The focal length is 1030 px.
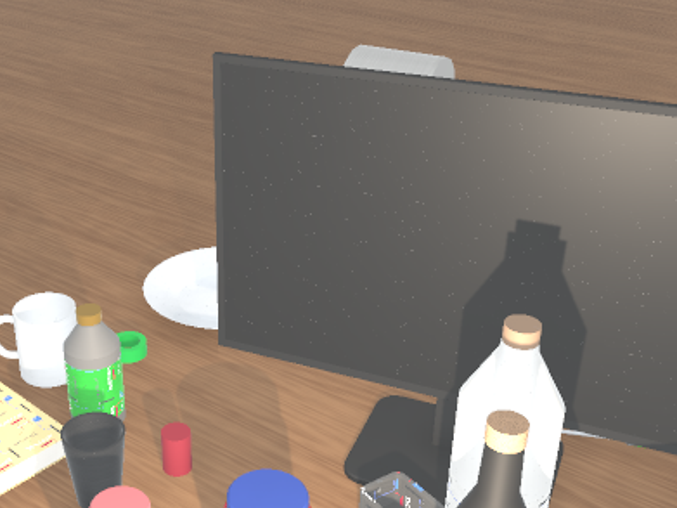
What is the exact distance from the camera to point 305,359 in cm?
120.4

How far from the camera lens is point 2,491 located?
110.3 cm

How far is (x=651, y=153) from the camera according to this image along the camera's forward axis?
0.972m

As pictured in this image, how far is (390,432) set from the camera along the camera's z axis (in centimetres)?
122.4

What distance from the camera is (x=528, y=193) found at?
40.38 inches

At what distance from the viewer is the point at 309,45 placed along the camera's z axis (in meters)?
2.596

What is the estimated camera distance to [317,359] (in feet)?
3.928

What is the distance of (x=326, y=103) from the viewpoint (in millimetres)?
1051
